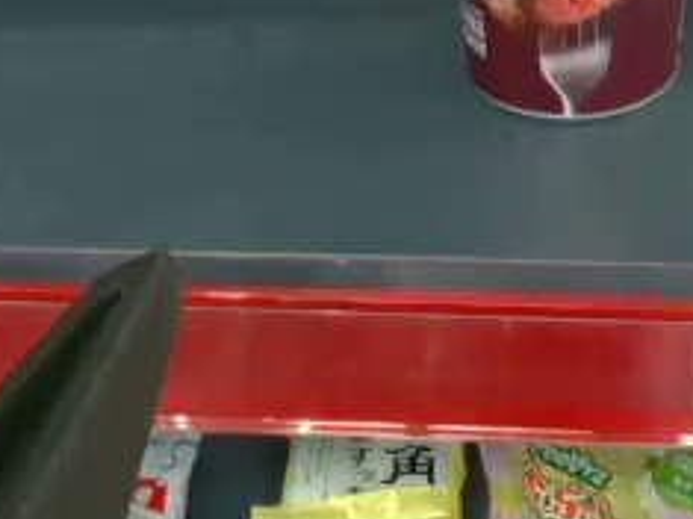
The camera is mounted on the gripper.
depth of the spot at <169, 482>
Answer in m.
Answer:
0.671 m.
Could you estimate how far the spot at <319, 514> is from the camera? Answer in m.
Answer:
0.633 m.
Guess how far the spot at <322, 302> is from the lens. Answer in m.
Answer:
0.234 m.
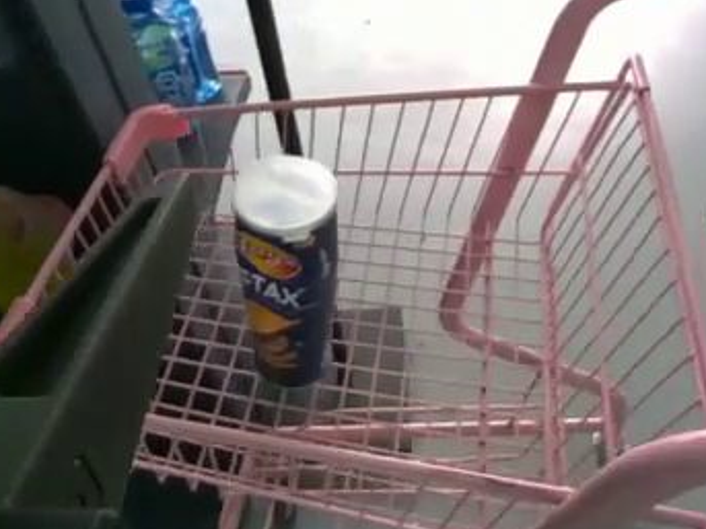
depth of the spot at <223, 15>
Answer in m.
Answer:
2.051 m.
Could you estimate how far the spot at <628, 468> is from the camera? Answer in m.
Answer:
0.280 m.
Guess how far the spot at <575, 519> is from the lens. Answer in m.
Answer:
0.318 m.
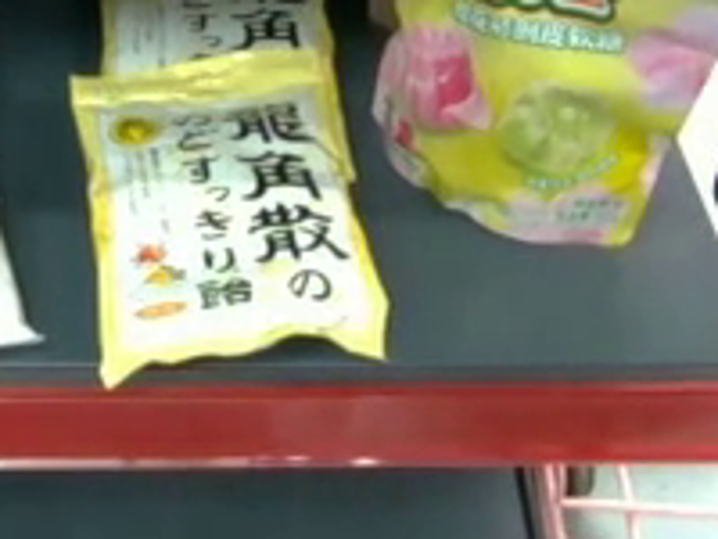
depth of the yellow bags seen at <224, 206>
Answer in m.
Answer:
0.546 m.
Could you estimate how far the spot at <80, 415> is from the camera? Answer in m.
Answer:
0.503 m.
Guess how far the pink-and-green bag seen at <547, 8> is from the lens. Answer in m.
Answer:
0.515 m.
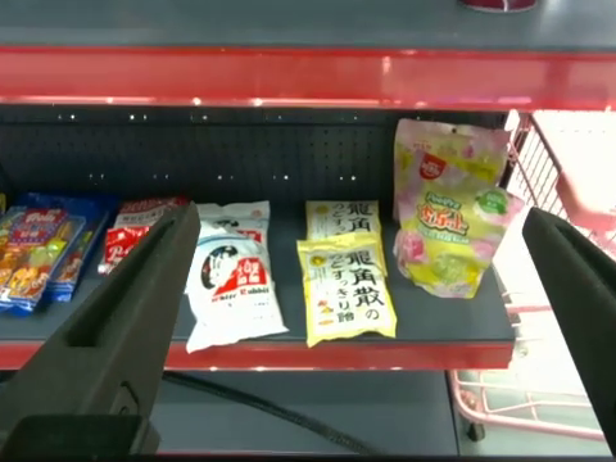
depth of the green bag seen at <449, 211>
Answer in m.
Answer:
0.553 m.
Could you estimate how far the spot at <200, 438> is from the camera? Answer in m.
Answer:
0.875 m.
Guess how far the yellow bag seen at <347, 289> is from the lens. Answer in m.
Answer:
0.618 m.
